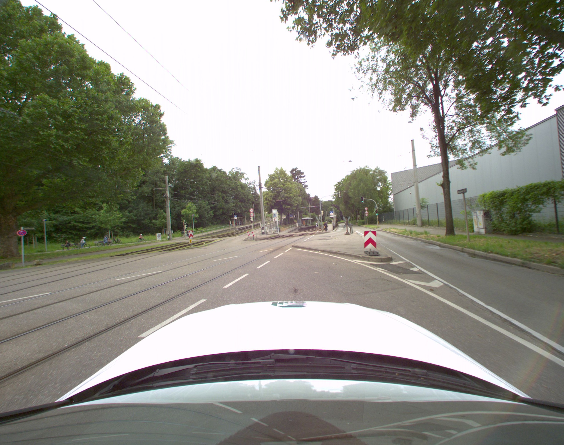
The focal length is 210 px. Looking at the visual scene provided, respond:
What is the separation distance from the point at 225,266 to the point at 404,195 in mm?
46012

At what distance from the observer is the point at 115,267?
10.7 m

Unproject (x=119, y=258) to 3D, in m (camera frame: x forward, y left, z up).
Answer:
(15.55, 12.25, -2.69)

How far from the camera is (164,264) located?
1085 cm

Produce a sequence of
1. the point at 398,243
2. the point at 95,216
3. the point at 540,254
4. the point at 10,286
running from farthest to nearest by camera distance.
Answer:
the point at 95,216
the point at 398,243
the point at 10,286
the point at 540,254

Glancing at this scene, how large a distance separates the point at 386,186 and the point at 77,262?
6794 centimetres

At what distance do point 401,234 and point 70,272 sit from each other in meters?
23.7

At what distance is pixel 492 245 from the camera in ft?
28.3

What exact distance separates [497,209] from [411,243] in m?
5.67

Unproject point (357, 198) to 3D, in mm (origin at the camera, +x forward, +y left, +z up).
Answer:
(51963, -17546, 5475)

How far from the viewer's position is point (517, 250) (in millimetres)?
7193

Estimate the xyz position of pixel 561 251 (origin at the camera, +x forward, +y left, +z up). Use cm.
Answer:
(602, -787, -85)

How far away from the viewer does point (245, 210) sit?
71.7 metres

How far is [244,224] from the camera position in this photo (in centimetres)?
7443

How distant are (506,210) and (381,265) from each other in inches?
456

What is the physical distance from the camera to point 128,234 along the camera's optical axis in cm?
4351

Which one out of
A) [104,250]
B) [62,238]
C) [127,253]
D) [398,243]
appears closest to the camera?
[398,243]

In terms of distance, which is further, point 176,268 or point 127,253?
point 127,253

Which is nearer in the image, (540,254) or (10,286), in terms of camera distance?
(540,254)

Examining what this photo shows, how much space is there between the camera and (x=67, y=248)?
28.2 meters

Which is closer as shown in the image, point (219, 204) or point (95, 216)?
point (95, 216)

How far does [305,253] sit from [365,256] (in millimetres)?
2992

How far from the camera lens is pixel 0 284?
8.49 metres
